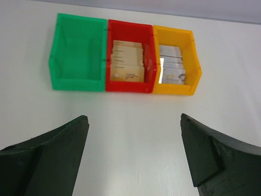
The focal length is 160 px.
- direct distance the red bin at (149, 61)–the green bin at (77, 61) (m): 0.194
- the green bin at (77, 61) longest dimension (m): 0.185
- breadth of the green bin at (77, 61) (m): 0.121
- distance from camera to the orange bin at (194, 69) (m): 0.425
